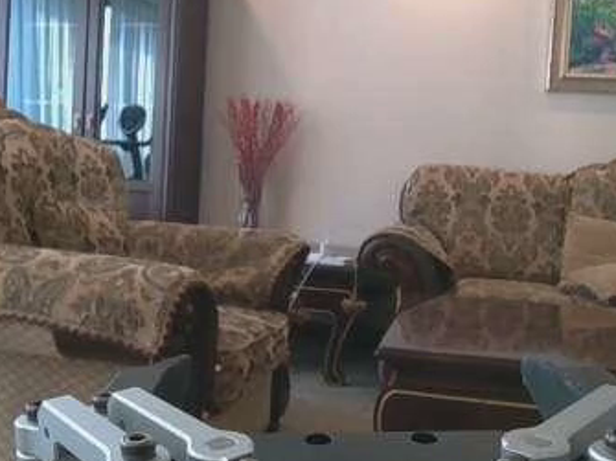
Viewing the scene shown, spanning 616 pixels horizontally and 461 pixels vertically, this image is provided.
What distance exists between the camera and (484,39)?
3.57m

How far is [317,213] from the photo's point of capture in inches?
149.00

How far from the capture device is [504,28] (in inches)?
139.62

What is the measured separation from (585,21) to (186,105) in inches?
78.98

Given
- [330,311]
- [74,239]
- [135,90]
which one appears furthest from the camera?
[135,90]

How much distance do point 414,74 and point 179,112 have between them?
47.18 inches

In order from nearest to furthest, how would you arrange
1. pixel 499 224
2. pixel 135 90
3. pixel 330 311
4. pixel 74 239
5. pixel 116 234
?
pixel 74 239 → pixel 116 234 → pixel 330 311 → pixel 499 224 → pixel 135 90

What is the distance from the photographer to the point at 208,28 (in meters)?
3.87

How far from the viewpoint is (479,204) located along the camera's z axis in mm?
3331

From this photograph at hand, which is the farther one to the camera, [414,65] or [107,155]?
[414,65]

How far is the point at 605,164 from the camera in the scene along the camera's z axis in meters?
3.43

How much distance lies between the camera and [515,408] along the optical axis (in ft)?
5.17

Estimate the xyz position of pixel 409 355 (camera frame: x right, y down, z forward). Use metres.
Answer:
(0.220, 0.272, 1.589)

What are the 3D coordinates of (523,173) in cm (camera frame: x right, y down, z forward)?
(99.5, -26.4, 333.6)

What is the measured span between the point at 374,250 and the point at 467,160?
1062mm

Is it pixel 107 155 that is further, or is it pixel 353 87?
pixel 353 87

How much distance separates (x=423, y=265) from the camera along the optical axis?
9.223ft

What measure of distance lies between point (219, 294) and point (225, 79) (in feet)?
6.18

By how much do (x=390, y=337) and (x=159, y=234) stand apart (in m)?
1.07

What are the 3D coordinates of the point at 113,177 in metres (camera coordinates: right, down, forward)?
(-0.655, -0.180, 2.440)

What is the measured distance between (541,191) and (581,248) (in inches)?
13.06

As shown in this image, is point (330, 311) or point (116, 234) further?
point (330, 311)

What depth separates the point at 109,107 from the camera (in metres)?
3.63
